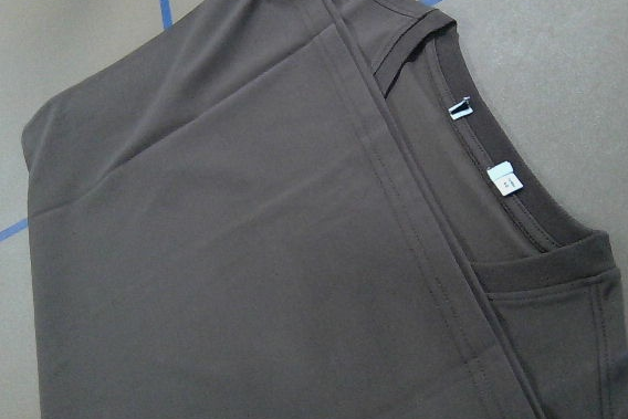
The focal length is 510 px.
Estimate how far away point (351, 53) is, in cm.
36.4
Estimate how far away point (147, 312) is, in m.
0.36
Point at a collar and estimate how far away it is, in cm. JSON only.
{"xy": [541, 230], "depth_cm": 27.1}
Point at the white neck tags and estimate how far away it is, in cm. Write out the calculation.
Position in the image: (502, 177)
Opposite edges: (496, 164), (512, 192)
Size in pixels = sqrt((512 - 496)^2 + (192 - 164)^2) = 32 px
Physical size: about 1.9 cm
Depth = focal length * physical size / size in pixels = 510 * 1.9 / 32 = 30.3 cm
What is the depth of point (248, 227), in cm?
35.1
